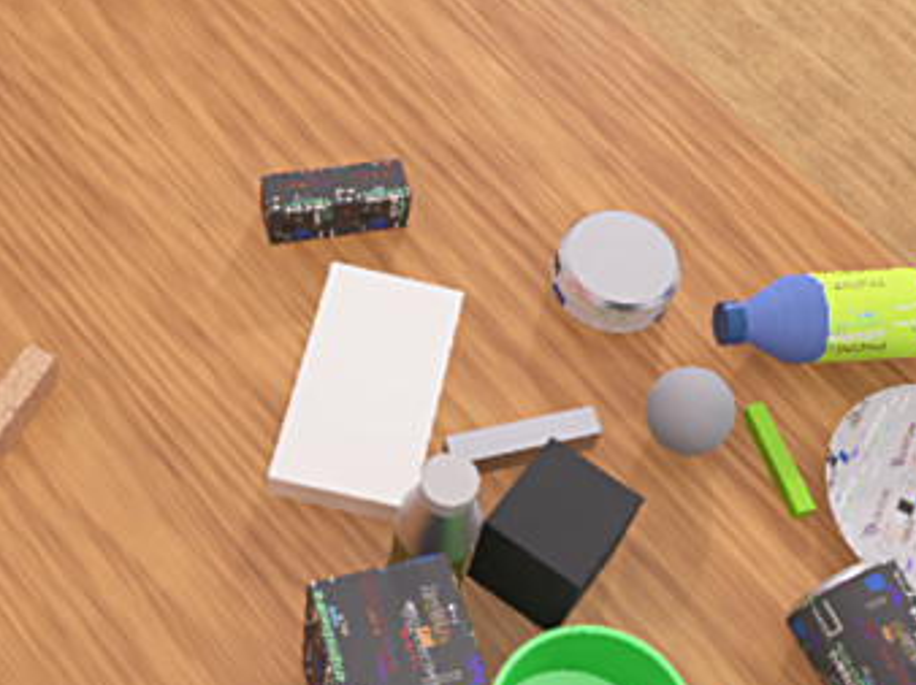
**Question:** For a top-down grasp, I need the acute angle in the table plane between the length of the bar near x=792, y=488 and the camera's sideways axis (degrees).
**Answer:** 71 degrees.

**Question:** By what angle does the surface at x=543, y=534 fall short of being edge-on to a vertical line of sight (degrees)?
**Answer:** 90 degrees.

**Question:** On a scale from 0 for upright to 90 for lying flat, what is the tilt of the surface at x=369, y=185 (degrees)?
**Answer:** 89 degrees.

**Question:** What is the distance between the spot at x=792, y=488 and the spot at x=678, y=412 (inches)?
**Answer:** 3.8 in.

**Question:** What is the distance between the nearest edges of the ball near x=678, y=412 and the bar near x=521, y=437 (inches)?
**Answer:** 1.2 in.

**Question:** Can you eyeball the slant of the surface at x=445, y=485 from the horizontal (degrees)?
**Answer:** 1 degree.

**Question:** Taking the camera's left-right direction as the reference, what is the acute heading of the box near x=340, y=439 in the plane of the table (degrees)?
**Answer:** 79 degrees.

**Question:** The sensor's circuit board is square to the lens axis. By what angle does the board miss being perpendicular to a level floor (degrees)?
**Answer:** 56 degrees.

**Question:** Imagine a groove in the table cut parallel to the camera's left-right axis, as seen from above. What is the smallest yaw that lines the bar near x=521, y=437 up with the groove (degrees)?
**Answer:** 17 degrees.

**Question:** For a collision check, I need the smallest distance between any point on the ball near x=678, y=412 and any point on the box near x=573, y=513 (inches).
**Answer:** 2.8 in.

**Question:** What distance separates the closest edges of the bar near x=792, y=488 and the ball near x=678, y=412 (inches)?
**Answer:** 0.9 in.

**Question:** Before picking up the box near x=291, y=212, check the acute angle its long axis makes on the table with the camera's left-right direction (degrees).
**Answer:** 15 degrees.

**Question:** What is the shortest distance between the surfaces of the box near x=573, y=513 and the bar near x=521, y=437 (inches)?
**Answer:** 0.8 in.

